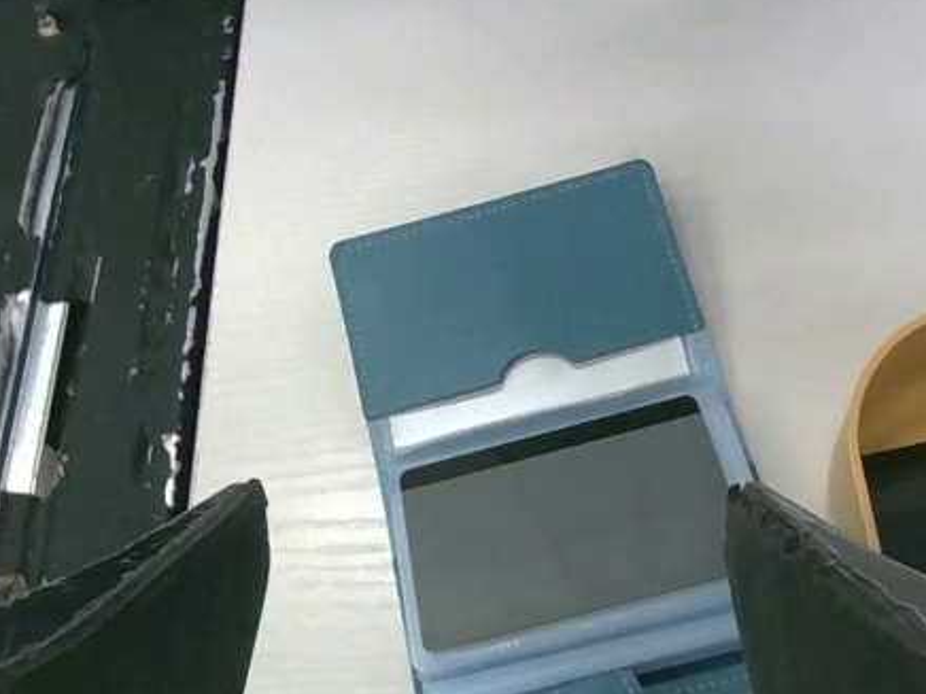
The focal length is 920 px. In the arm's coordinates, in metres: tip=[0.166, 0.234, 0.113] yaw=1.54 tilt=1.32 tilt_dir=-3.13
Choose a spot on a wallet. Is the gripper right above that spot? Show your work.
Wallet: pixel (542, 391)
Going straight down, the gripper lands at: (546, 610)
Offset right in the image: about -0.001 m
Offset up in the image: about 0.066 m
Image right, in the arm's axes = (cos(yaw), sin(yaw)) = (cos(1.54), sin(1.54)) = (0.031, 1.000)
Image up, in the arm's axes = (-sin(yaw), cos(yaw)) = (-1.000, 0.031)
Move = offset right * image right + offset up * image up = -0.001 * (0.031, 1.000) + 0.066 * (-1.000, 0.031) = (-0.066, 0.001) m
Target = tip + move = (0.166, 0.234) + (-0.066, 0.001) = (0.100, 0.235) m
Length of the move = sqrt((-0.066)^2 + 0.001^2) = 0.066 m
Lined up (within 0.02 m)? 0.066 >= 0.02, so no
